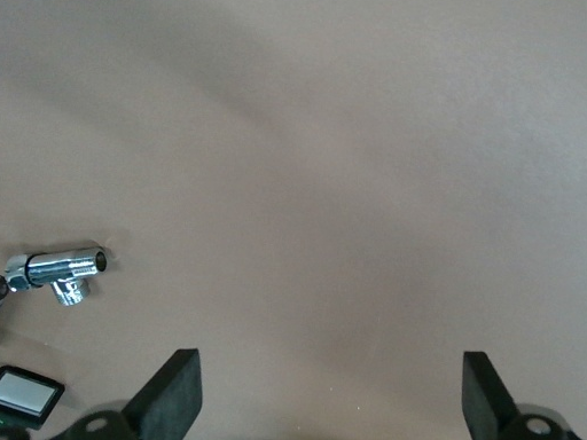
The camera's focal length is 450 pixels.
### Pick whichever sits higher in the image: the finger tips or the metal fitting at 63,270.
the metal fitting at 63,270

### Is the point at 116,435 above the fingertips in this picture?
no

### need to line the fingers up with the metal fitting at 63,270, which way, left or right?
left

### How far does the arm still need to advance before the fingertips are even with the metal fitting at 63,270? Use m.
0.136

